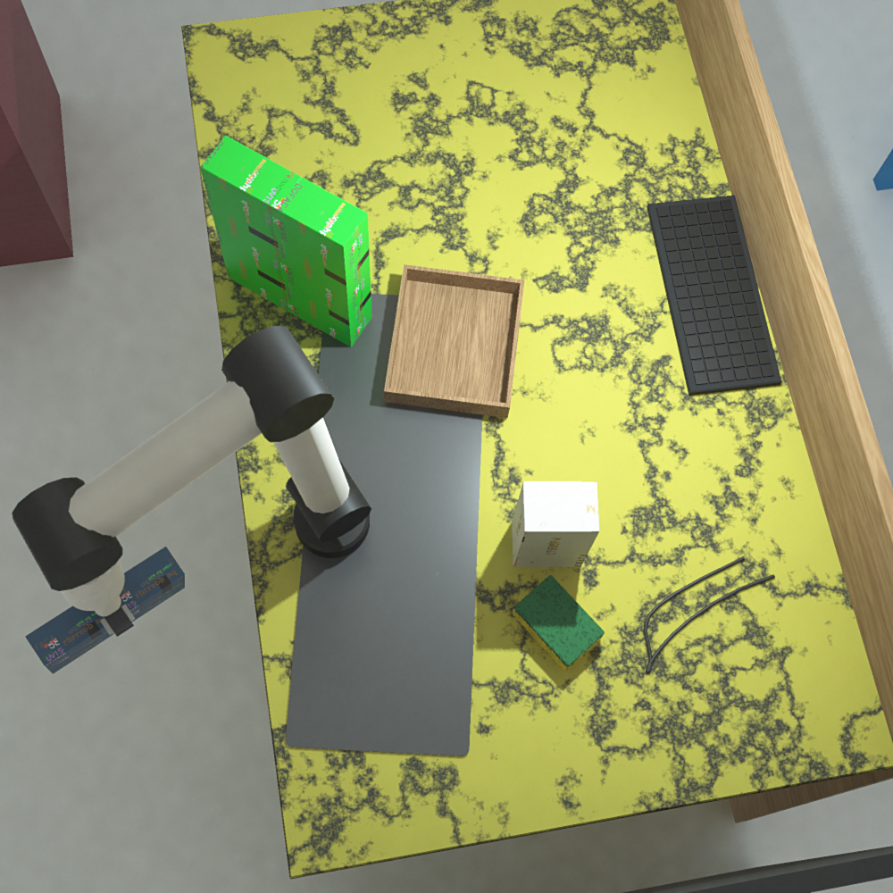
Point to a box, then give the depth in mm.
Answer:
(290, 240), 1562 mm

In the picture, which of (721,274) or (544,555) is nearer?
(544,555)

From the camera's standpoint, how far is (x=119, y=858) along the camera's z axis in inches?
90.26

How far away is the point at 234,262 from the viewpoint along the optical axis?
5.662ft

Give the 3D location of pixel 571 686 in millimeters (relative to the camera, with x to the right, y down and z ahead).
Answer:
(158, 304, 1604)

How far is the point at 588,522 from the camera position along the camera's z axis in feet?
4.96

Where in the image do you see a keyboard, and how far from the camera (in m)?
(713, 296), 1.793 m

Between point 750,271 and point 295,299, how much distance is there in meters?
0.65

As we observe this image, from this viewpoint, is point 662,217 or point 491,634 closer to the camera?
point 491,634

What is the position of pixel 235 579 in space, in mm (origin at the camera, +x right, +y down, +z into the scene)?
(-414, 260, 2483)

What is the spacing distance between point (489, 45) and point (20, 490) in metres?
1.30

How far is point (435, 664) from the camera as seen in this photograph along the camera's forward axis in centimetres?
160.4

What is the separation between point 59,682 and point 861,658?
1.49 m

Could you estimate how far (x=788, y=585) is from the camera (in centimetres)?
166.2

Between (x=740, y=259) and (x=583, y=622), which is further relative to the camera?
(x=740, y=259)

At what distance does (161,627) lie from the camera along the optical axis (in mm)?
2444

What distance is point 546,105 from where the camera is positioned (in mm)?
1912

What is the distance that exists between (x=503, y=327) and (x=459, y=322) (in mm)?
62

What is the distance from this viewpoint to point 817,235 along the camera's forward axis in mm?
2807
